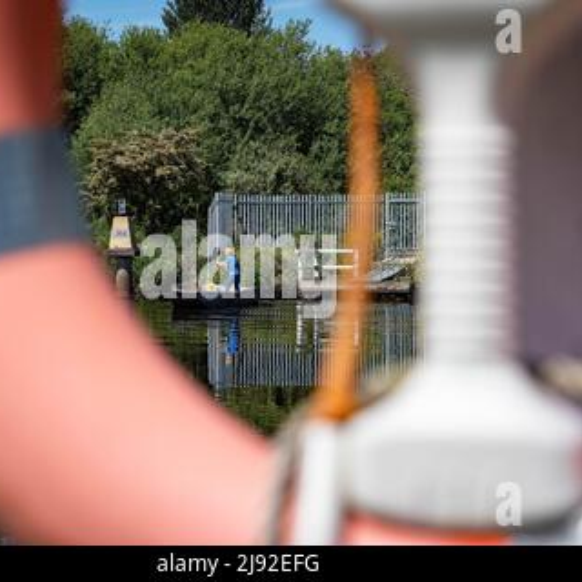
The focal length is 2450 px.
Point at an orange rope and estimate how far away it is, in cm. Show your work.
Location: (355, 239)
Edges: (337, 421), (370, 60)
Span in pixels = sqrt((370 - 337)^2 + (421 - 60)^2) = 363 px
True span ≈ 17.0 cm
Depth = focal length * true span / span in pixels = 2450 * 17.0 / 363 = 114.7 cm
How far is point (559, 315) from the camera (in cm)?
115.0
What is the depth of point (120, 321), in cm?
117.0
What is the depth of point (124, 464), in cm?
115.7
